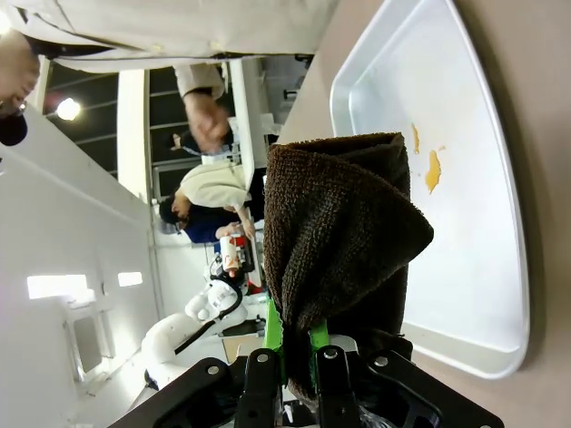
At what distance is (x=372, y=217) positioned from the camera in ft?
0.38

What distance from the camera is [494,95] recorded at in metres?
0.20

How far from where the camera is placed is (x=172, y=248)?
5805 millimetres

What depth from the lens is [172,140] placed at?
425.6 cm

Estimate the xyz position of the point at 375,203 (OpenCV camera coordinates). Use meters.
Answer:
(0.032, -0.004, 0.114)

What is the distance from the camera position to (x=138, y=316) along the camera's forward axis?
13.670ft

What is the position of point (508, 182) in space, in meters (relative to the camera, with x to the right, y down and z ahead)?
(0.146, -0.021, 0.182)

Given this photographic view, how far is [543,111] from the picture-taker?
6.43 inches

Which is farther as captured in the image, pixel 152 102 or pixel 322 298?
pixel 152 102

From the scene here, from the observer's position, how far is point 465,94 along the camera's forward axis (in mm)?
237

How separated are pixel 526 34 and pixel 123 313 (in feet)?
14.26

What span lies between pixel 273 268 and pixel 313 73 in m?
0.58

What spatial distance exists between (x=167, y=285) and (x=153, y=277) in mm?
340

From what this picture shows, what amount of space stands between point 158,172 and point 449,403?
21.794 feet

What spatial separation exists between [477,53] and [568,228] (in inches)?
5.84

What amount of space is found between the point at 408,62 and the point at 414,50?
16 mm

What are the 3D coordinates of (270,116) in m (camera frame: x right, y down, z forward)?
(-0.195, -1.320, 4.359)

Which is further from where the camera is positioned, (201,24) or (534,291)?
(201,24)

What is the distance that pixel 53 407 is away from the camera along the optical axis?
167.8cm

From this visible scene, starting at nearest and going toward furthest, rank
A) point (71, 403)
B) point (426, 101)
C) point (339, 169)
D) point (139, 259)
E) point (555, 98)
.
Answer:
1. point (339, 169)
2. point (555, 98)
3. point (426, 101)
4. point (71, 403)
5. point (139, 259)

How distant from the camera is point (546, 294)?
17.6 centimetres

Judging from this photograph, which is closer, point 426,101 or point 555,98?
point 555,98

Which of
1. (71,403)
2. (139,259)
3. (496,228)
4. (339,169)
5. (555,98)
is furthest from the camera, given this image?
(139,259)
